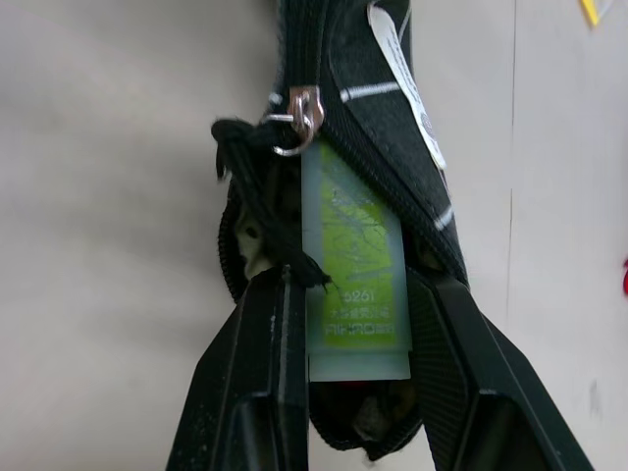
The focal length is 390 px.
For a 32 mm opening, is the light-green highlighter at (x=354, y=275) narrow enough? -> yep
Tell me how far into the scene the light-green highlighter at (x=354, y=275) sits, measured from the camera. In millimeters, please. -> 85
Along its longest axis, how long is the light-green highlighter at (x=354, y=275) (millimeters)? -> 47
